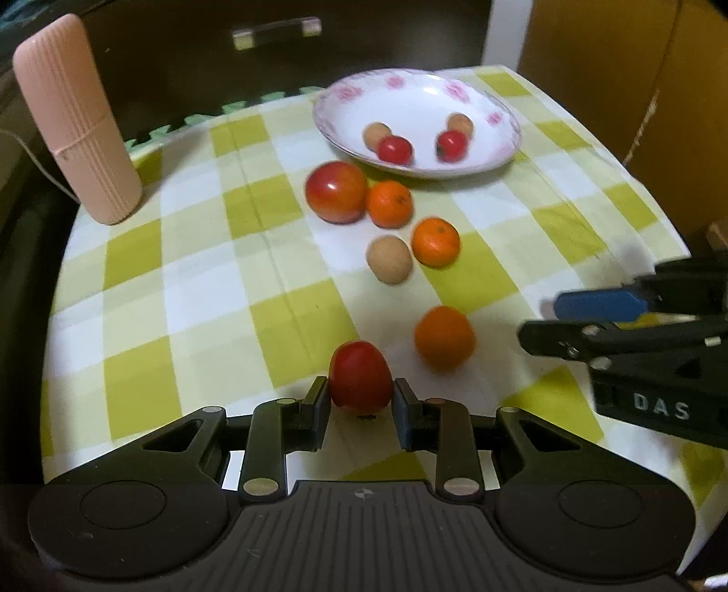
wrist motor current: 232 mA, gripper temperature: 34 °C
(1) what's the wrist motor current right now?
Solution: the wrist motor current is 232 mA.
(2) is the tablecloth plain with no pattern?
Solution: no, it has a checked pattern.
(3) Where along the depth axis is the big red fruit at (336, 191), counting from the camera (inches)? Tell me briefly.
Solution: Looking through the camera, the big red fruit at (336, 191) is about 8.3 in away.
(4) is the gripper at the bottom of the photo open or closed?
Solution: closed around something red
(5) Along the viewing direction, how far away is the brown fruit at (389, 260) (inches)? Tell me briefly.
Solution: The brown fruit at (389, 260) sits 7.9 in from the camera.
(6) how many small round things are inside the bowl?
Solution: there are four small round things in the bowl.
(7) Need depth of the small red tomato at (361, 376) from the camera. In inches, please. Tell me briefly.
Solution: Measured from the camera, the small red tomato at (361, 376) is 5.6 in away.
